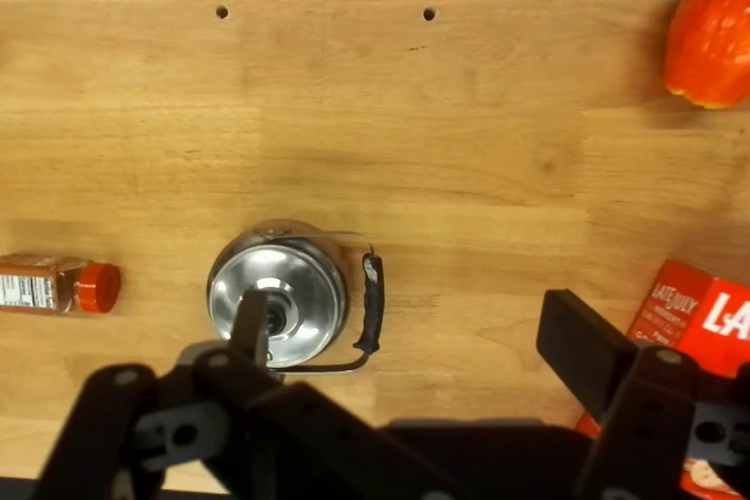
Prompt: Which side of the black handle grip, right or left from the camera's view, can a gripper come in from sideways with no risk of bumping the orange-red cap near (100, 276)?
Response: right

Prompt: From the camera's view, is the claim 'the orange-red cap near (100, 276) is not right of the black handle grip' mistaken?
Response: no

